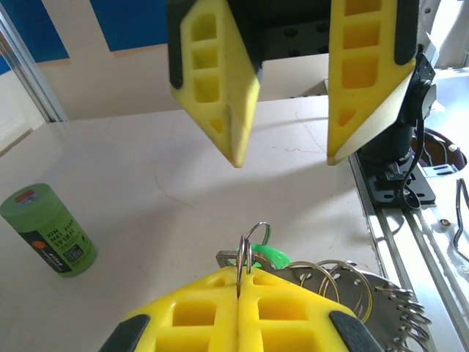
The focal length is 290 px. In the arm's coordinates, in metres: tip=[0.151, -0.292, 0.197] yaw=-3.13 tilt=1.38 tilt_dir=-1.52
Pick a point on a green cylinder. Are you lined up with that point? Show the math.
Green cylinder: pixel (34, 212)
Going straight down, the gripper lands: below the picture
Offset right in the picture ≈ -0.218 m
Offset up in the picture ≈ 0.150 m
Picture right, in the arm's axes = (cos(yaw), sin(yaw)) = (cos(-3.13), sin(-3.13)) = (-1.000, -0.012)
Picture up, in the arm's axes = (-sin(yaw), cos(yaw)) = (0.012, -1.000)
Move = offset right × picture right + offset up × picture up = -0.218 × (-1.000, -0.012) + 0.150 × (0.012, -1.000) = (0.220, -0.147) m
Goal = tip + move = (0.151, -0.292) + (0.220, -0.147) = (0.371, -0.439) m
Distance to move = √(0.220² + (-0.147)²) = 0.265 m
Lined up (within 0.02 m)? 0.265 ≥ 0.02, so no
